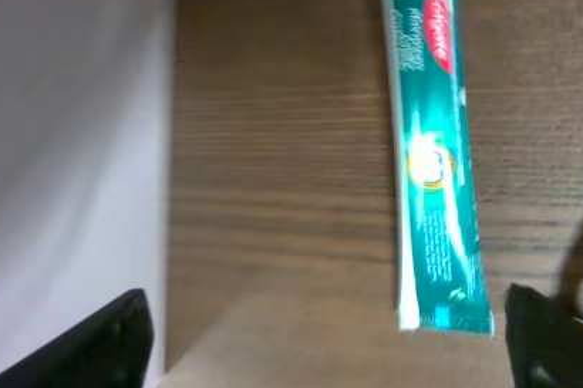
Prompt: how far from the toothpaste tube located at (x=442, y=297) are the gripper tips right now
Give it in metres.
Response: 0.090 meters

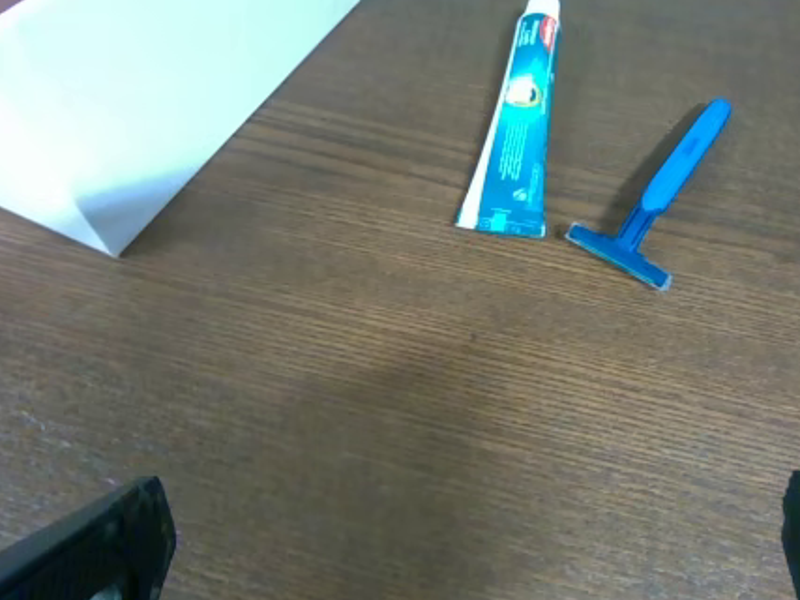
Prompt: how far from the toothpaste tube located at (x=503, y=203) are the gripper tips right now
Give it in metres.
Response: 0.163 meters

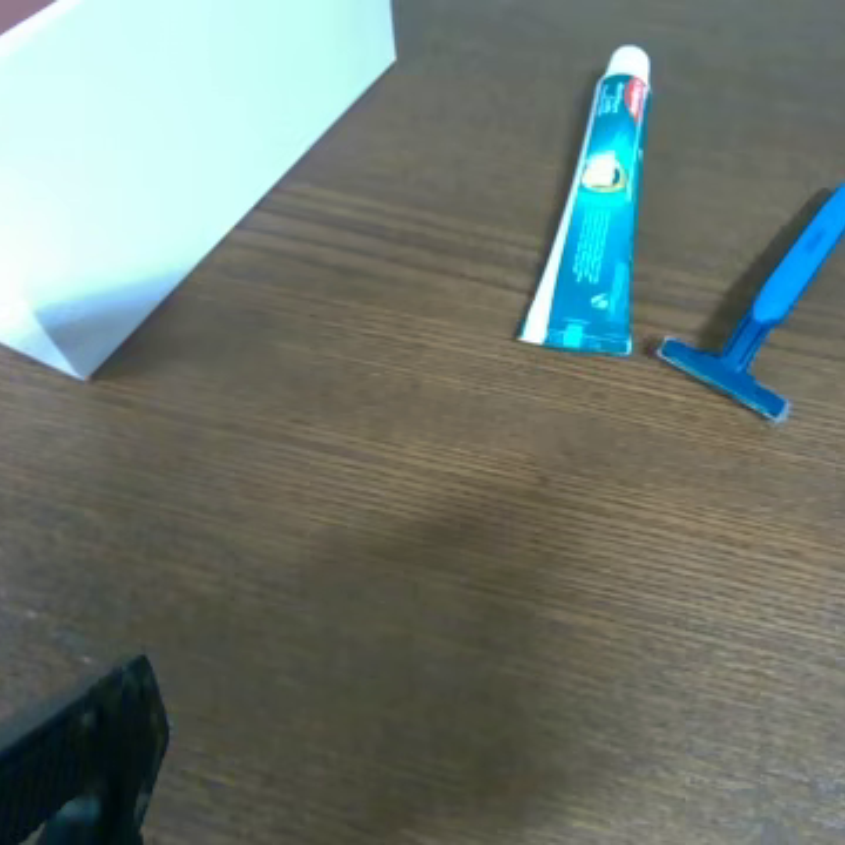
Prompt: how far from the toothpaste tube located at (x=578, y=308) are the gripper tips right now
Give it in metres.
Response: 0.164 meters

